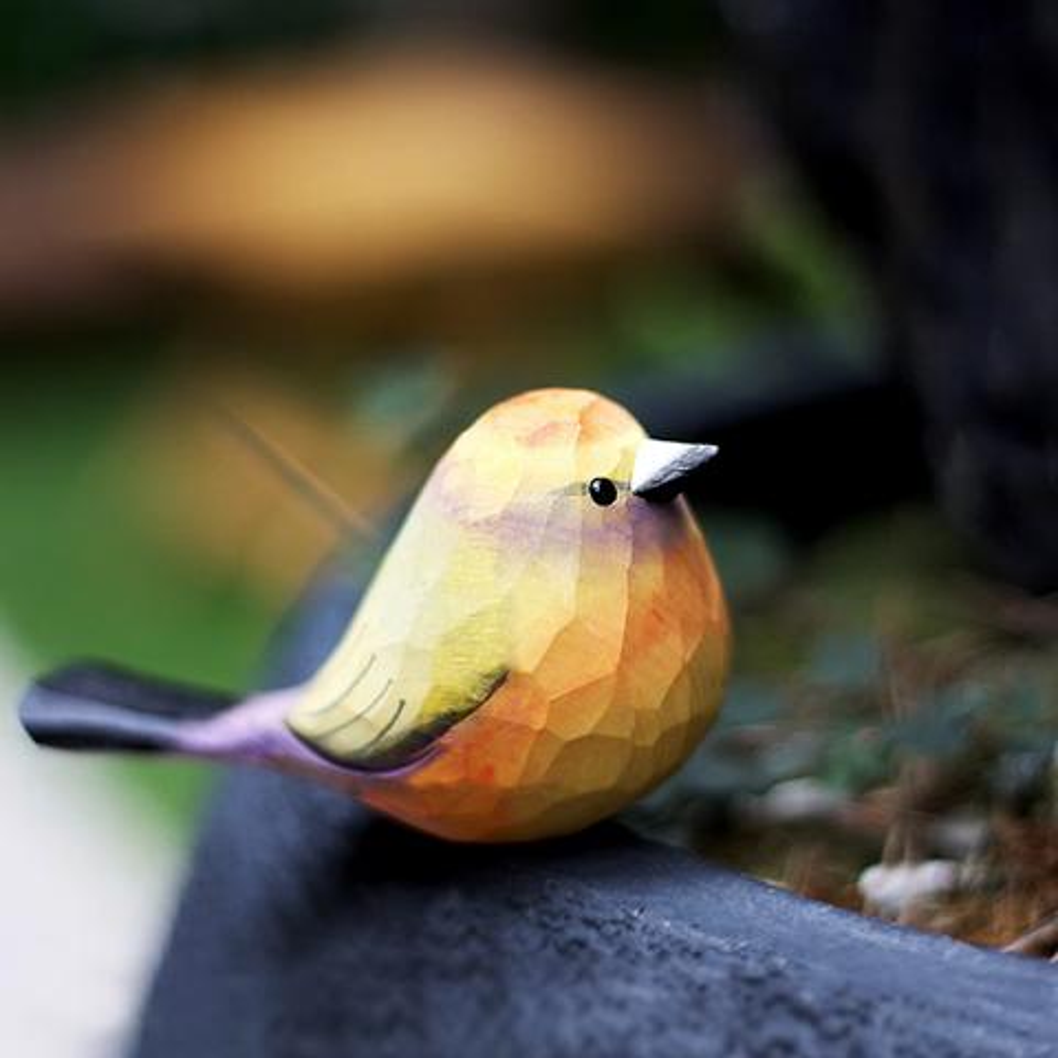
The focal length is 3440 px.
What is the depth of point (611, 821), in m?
0.505
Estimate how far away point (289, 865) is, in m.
0.534
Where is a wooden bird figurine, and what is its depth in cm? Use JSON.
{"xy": [486, 642], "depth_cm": 48.5}
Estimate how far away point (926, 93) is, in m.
0.667
